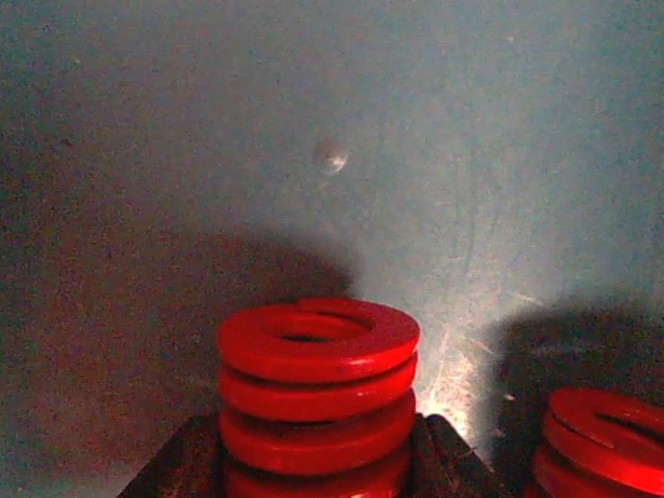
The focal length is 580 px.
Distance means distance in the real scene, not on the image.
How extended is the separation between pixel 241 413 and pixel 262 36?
6.0cm

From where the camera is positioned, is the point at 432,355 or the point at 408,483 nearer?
the point at 408,483

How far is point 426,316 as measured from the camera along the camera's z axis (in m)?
0.104

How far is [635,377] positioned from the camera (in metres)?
0.108

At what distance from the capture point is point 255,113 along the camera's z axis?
0.096m

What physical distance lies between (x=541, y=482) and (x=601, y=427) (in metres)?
0.013

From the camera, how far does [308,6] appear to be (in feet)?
0.309

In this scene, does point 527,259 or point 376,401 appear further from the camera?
point 527,259

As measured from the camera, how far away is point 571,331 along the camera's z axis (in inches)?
4.20

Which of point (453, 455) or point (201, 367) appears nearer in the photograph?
point (453, 455)

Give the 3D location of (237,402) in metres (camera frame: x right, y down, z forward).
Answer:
(-0.013, 0.020, 0.076)

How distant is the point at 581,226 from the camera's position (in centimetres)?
10.4

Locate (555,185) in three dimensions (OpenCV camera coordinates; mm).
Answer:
(39, -11, 102)

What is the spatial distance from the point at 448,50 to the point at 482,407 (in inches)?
2.52

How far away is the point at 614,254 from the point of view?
0.344 feet

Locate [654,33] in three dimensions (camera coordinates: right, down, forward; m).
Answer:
(0.055, -0.037, 0.099)

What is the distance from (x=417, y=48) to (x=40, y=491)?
0.341ft

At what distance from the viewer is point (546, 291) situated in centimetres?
10.5

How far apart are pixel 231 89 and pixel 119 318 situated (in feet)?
0.145

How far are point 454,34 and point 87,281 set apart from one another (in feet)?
0.248

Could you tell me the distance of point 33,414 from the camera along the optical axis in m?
0.101
